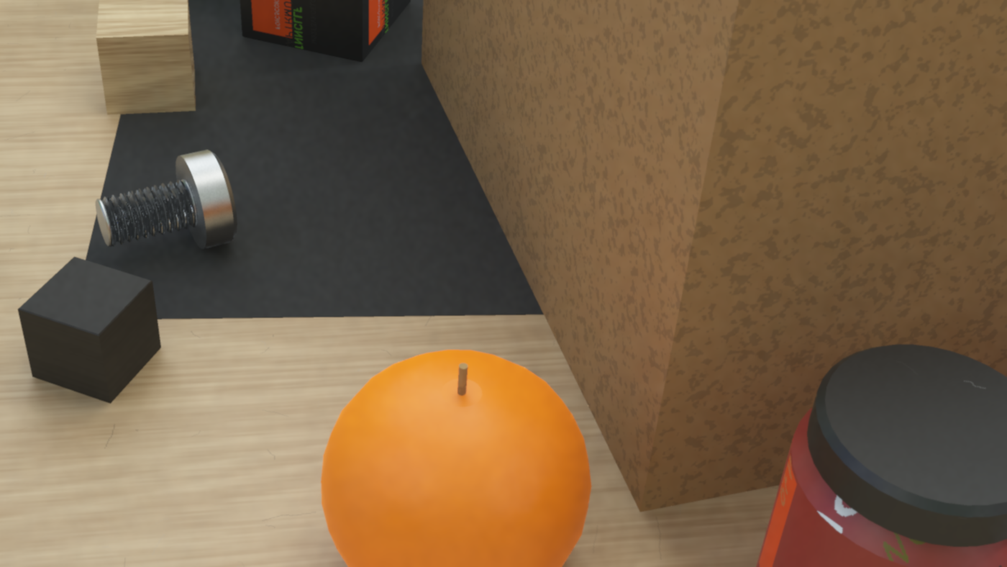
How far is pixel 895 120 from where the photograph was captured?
1.196 ft

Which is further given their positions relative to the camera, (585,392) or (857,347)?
(585,392)

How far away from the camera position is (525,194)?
520 millimetres

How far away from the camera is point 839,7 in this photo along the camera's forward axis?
0.335m

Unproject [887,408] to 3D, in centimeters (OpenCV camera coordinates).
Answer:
(10.0, 3.2, 34.5)

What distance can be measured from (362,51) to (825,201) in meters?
0.334

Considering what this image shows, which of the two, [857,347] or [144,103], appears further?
[144,103]

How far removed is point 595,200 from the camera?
443 millimetres

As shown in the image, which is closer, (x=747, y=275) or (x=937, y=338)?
(x=747, y=275)

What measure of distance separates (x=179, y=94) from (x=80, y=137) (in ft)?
0.159

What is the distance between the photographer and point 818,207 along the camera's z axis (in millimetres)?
377

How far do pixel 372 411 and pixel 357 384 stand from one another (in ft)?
0.348

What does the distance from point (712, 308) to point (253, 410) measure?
17.2 centimetres

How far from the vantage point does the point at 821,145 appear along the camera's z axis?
0.362 metres

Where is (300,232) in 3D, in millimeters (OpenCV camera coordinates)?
(-84, -21, 548)

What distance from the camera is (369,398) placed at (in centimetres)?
38.2

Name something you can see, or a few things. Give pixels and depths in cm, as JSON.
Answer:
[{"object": "block", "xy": [90, 329], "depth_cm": 44.7}]

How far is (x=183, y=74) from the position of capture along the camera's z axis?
60.2cm
